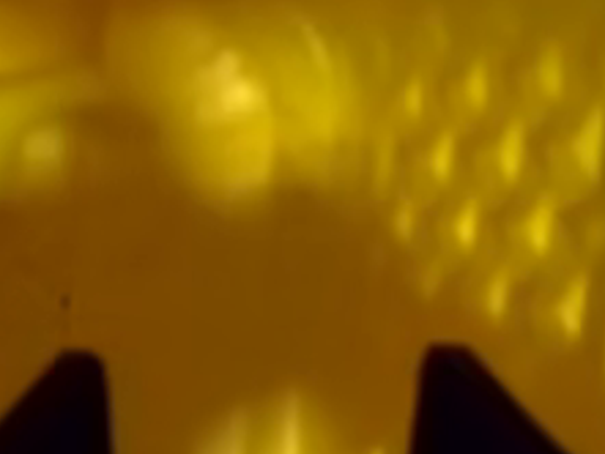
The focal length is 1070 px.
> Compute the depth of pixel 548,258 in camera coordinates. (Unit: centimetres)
About 19.5cm.
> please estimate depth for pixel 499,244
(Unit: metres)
Pixel 499,244 sits about 0.205m away.
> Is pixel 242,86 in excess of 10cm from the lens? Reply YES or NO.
YES
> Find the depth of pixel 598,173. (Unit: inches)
Roughly 7.3in.
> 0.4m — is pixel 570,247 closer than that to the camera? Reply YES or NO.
YES
